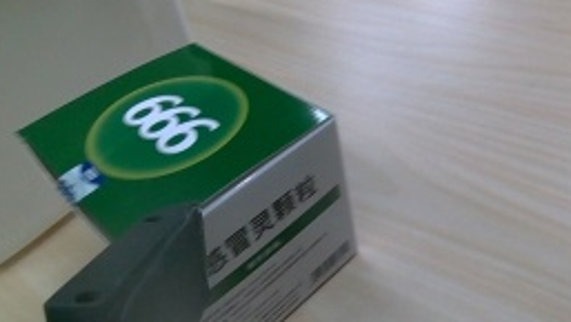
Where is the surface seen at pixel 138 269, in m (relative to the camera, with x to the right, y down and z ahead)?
(-0.022, 0.017, 0.076)

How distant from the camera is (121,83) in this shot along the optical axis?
19.1 cm

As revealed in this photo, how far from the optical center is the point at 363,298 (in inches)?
7.27

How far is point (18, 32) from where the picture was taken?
207mm

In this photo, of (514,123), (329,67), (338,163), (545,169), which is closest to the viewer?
(338,163)

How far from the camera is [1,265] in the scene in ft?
0.785

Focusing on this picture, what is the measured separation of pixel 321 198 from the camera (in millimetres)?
165

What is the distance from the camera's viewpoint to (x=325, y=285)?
193mm

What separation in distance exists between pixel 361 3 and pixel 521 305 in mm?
261

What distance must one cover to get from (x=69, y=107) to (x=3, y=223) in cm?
7.8

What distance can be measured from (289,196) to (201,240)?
5.9cm

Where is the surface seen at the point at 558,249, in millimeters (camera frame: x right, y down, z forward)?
(110, 36, 180)

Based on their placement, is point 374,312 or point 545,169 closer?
point 374,312

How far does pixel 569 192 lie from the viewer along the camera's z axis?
0.655ft

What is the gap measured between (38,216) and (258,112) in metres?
0.137

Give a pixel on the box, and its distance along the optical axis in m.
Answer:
(203, 187), 0.139 m

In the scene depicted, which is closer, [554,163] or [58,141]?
[58,141]

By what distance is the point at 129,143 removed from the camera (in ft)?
0.531
